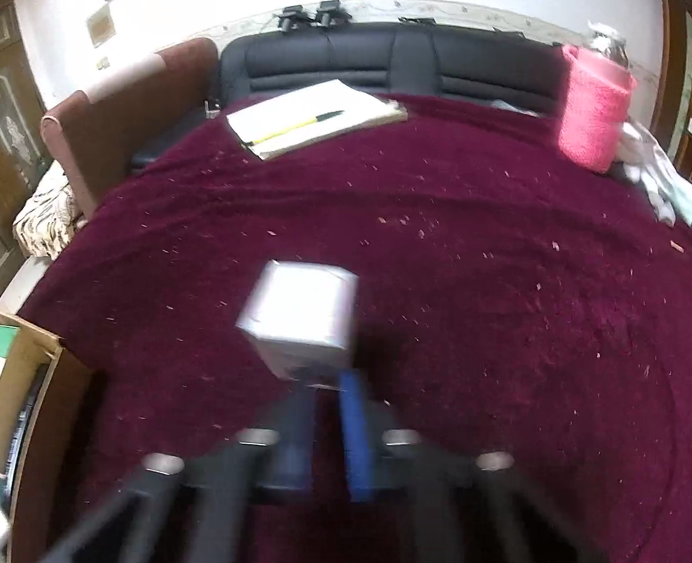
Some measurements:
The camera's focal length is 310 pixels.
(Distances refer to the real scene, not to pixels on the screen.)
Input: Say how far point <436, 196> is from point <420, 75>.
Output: 103.8 centimeters
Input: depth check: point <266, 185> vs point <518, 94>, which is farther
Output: Point <518, 94>
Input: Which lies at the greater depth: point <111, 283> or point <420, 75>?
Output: Point <420, 75>
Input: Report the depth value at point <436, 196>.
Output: 22.6 centimeters
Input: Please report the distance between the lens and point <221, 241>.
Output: 21.0 centimeters
